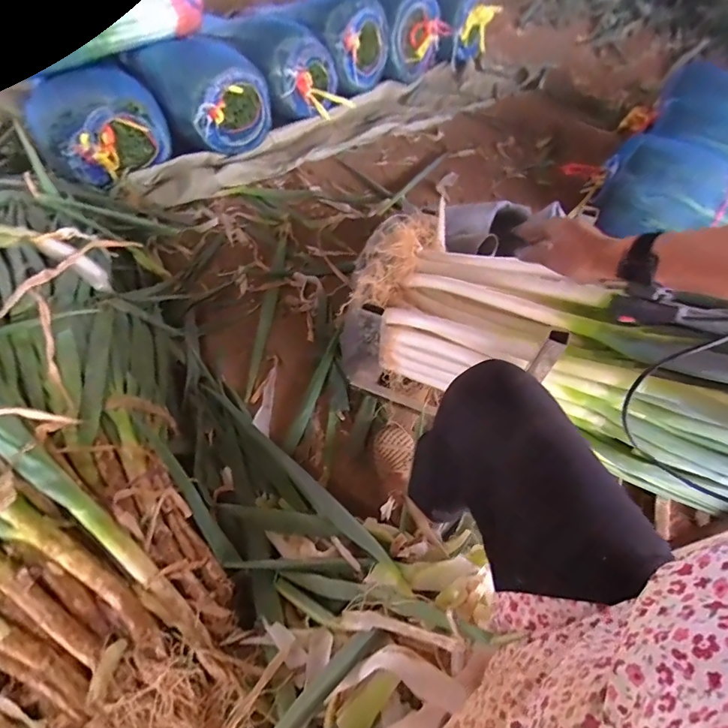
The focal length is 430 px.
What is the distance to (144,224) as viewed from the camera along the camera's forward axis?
118.5 cm

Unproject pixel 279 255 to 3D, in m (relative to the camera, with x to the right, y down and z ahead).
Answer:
(-0.238, -0.306, 1.219)

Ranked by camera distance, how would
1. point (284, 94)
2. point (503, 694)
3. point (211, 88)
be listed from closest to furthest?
point (503, 694) → point (211, 88) → point (284, 94)

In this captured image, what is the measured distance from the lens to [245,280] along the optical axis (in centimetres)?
116.1

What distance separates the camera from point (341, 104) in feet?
5.156

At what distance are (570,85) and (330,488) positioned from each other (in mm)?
2433

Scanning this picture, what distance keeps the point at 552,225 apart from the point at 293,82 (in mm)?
1255

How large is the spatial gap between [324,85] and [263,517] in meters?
1.439

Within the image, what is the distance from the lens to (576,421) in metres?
0.681

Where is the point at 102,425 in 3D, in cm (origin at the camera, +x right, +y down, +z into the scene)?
(-43.2, 10.1, 71.4)

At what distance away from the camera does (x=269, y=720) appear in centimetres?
53.1

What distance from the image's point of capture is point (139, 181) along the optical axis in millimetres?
1255

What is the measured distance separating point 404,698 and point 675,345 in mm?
564

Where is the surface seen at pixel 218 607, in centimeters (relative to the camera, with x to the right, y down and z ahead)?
(-20.3, 34.0, 60.4)

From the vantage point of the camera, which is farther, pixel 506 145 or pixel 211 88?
pixel 506 145

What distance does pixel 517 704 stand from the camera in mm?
321

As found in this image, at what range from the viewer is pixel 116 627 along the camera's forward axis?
0.579m

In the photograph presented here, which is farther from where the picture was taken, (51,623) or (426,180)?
(426,180)

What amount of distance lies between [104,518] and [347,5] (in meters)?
1.737

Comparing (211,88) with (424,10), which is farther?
(424,10)

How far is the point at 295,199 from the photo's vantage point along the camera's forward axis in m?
1.374

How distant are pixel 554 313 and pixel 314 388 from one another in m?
0.528

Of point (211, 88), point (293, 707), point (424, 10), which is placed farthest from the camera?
point (424, 10)
